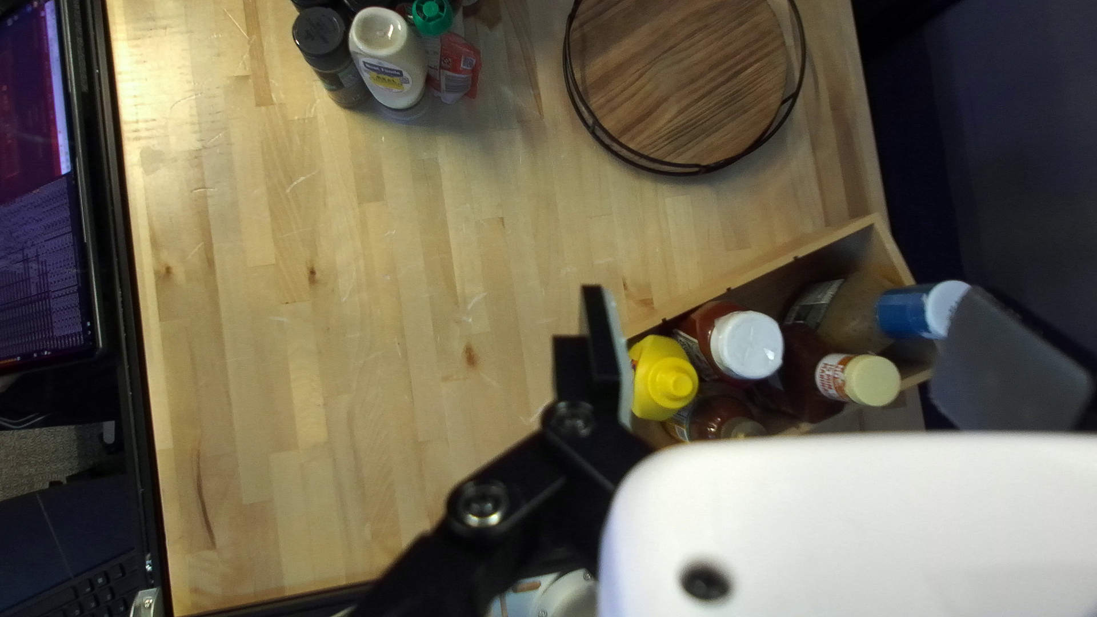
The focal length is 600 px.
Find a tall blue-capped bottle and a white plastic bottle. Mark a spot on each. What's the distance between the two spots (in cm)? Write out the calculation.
Tall blue-capped bottle: at (903, 311), depth ≈ 42.8 cm
White plastic bottle: at (388, 57), depth ≈ 47.3 cm
Offset across the image ≈ 42.8 cm
Depth offset = 47.3 − 42.8 = 4.5 cm
Total distance = √(offset across the image² + depth offset²) = √(42.8² + 4.5²) = 43.0 cm
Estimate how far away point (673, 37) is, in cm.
60.6
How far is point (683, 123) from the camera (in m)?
0.601
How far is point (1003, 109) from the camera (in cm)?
67.5
